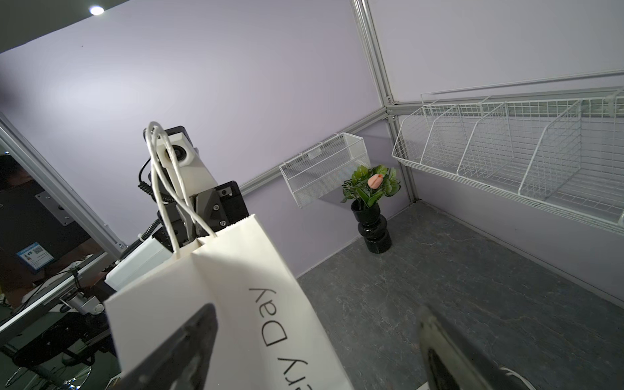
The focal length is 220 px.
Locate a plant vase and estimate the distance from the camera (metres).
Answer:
(372, 217), 0.741 metres

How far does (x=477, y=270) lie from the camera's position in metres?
0.598

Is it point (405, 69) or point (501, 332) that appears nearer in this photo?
point (501, 332)

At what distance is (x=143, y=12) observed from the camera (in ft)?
1.898

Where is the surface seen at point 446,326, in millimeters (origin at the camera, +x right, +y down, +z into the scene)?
(48, 43, 79)

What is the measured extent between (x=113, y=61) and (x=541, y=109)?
0.972 m

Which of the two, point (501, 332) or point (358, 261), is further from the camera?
point (358, 261)

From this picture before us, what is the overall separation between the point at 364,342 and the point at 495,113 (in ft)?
1.925

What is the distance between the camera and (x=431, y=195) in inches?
33.79

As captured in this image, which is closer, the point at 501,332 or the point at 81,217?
the point at 501,332

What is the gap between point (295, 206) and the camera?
83.5cm

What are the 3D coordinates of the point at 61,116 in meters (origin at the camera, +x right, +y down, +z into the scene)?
(-0.668, -0.195, 0.600)

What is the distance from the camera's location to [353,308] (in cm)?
67.0

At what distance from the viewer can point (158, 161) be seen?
0.788 feet

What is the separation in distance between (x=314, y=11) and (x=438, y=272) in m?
0.815

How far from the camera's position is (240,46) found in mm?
656

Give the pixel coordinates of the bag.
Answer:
(235, 273)

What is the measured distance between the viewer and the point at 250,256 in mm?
145

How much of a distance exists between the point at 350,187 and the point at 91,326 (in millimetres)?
1461
